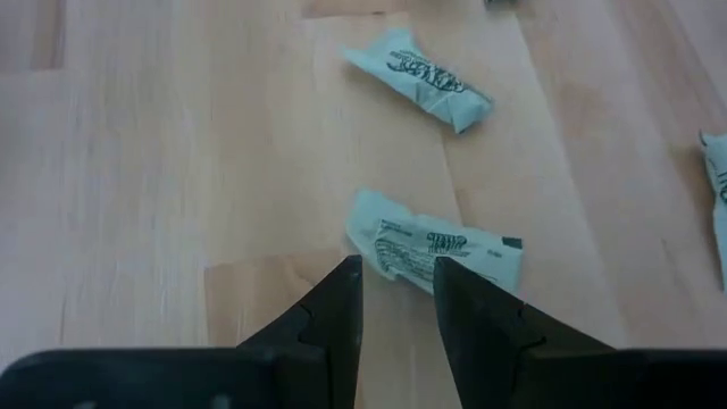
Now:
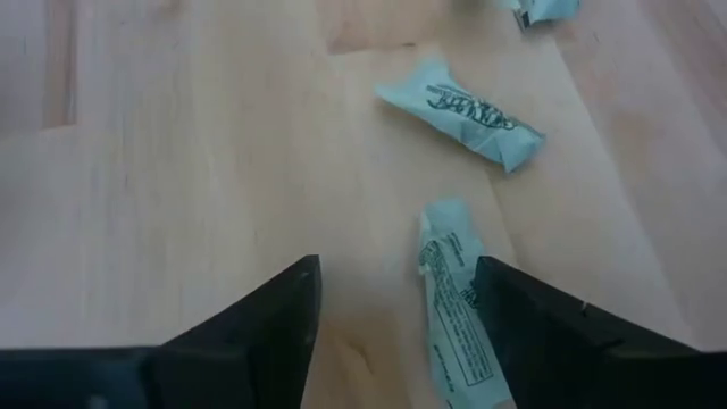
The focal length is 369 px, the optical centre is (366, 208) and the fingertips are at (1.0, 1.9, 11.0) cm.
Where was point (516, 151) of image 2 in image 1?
[465, 113]
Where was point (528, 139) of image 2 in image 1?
[476, 102]
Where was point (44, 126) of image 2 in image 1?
[33, 66]
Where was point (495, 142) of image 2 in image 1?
[447, 104]
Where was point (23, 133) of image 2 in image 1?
[15, 72]
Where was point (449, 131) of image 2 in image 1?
[405, 92]
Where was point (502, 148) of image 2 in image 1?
[453, 109]
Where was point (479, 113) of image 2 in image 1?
[433, 76]
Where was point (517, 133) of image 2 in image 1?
[466, 96]
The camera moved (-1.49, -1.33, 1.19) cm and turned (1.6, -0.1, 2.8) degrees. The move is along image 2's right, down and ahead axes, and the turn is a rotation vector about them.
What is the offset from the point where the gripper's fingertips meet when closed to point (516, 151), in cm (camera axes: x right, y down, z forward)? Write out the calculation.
Same point in image 1: (465, 113)
Lens distortion: small
Corrected for the turn = (465, 113) rotated by (-1.6, 0.1, -2.8) degrees = (461, 119)
Disparity in x = 461 − 516 = -55 px
Pixels from centre = 461 − 366 = 95 px
Depth = (focal length × move right − pixels from centre × move ahead) ÷ disparity = (369 × (-1.49) − 95 × 1.19) ÷ (-55) = (-549.81 − 113.05) ÷ (-55) = -662.86 ÷ (-55) = 12.1 cm
Right of the camera = (x − centre x) × depth ÷ focal length = (516 − 366) × 12.1 ÷ 369 = 4.9 cm
Down from the camera = (y − centre y) × depth ÷ focal length = (151 − 208) × 12.1 ÷ 369 = -1.9 cm
From the fingertips = (right, down, depth) − fingertips = (4.9, -1.9, 12.1) − (1.0, 1.9, 11.0) = (3.9, -3.8, 1.1) cm
If I closed now, would that point be between the fingertips? no
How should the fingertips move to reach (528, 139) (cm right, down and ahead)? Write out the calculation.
Same point in image 1: (476, 102)
Lens distortion: small
Corrected for the turn = (476, 102) rotated by (-1.6, 0.1, -2.8) degrees = (471, 108)
Disparity in x = 471 − 528 = -57 px
Pixels from centre = 471 − 366 = 105 px
Depth = (focal length × move right − pixels from centre × move ahead) ÷ disparity = (369 × (-1.49) − 105 × 1.19) ÷ (-57) = (-549.81 − 124.95) ÷ (-57) = -674.76 ÷ (-57) = 11.8 cm
Right of the camera = (x − centre x) × depth ÷ focal length = (528 − 366) × 11.8 ÷ 369 = 5.2 cm
Down from the camera = (y − centre y) × depth ÷ focal length = (139 − 208) × 11.8 ÷ 369 = -2.2 cm
From the fingertips = (right, down, depth) − fingertips = (5.2, -2.2, 11.8) − (1.0, 1.9, 11.0) = (4.2, -4.1, 0.8) cm
If I closed now, would that point be between the fingertips? no
